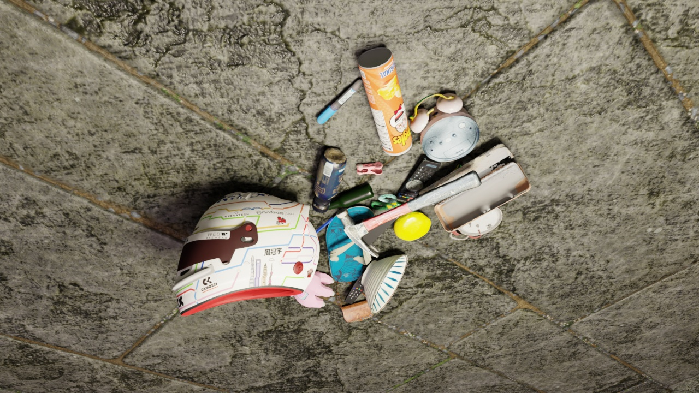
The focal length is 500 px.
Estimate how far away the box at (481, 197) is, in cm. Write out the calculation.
Edges: (435, 213), (518, 164)
Actual size parallel to the image plane ~ 21.4 cm
Size in the image = sqrt((518 - 435)**2 + (213 - 164)**2) = 96 px
Distance = focal length * actual size / size in the image = 500 * 21.4 / 96 = 111.5 cm
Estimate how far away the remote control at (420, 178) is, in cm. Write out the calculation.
Edges: (432, 160), (399, 201)
Actual size parallel to the image plane ~ 12.0 cm
Size in the image = sqrt((432 - 399)**2 + (201 - 160)**2) = 53 px
Distance = focal length * actual size / size in the image = 500 * 12.0 / 53 = 113.2 cm
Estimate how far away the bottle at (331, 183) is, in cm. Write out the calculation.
Edges: (337, 148), (318, 211)
Actual size parallel to the image plane ~ 14.4 cm
Size in the image = sqrt((337 - 318)**2 + (211 - 148)**2) = 66 px
Distance = focal length * actual size / size in the image = 500 * 14.4 / 66 = 109.1 cm
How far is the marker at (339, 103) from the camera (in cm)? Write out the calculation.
Edges: (317, 122), (361, 80)
Actual size parallel to the image plane ~ 11.8 cm
Size in the image = sqrt((361 - 317)**2 + (122 - 80)**2) = 61 px
Distance = focal length * actual size / size in the image = 500 * 11.8 / 61 = 96.7 cm
